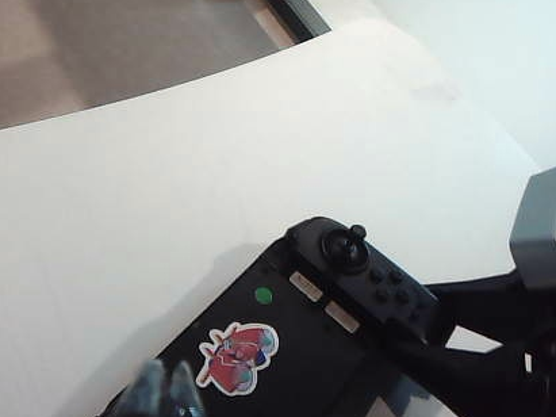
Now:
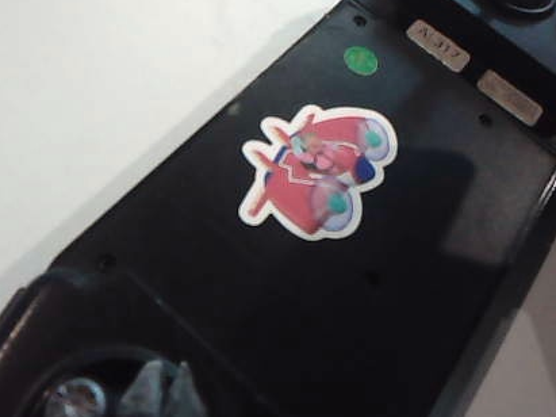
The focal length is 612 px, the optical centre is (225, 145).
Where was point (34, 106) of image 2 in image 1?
[117, 267]
